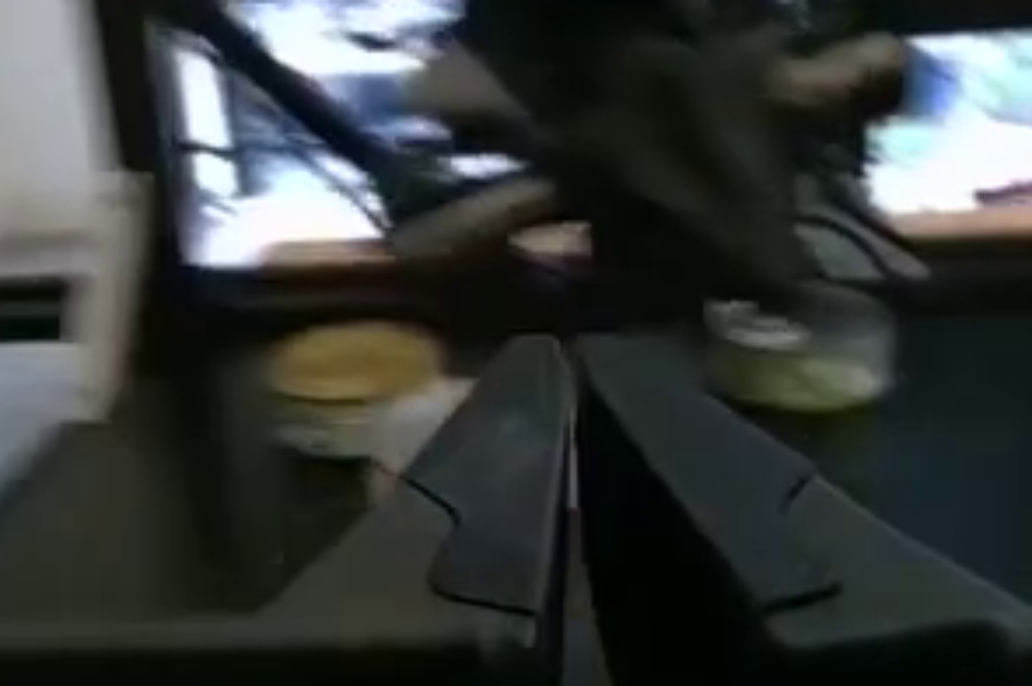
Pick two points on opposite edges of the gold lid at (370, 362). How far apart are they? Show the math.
Physical size: about 8.5 cm
Opposite edges: (271, 362), (439, 362)
Size in pixels = 439 - 271 = 168 px
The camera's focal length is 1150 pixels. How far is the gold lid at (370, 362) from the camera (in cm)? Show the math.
Depth = focal length * physical size / size in pixels = 1150 * 8.5 / 168 = 58.2 cm
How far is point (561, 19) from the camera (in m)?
0.330
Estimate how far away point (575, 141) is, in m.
0.311
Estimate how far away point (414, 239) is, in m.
0.339
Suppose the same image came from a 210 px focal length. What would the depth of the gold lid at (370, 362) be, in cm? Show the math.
Depth = focal length * physical size / size in pixels = 210 * 8.5 / 168 = 10.6 cm
